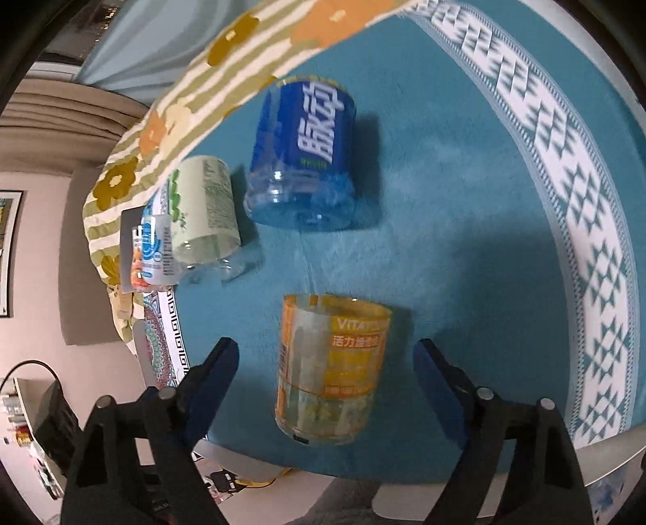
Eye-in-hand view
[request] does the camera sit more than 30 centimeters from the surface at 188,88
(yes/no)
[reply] yes
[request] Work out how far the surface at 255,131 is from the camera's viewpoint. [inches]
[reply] approx. 8.4 inches
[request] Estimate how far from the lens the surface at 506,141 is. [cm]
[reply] approx. 10.6 centimeters
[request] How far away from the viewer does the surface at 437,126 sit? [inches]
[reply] approx. 5.1 inches
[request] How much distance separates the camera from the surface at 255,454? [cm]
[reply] approx. 21.9 centimeters
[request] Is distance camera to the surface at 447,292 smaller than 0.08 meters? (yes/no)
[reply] no
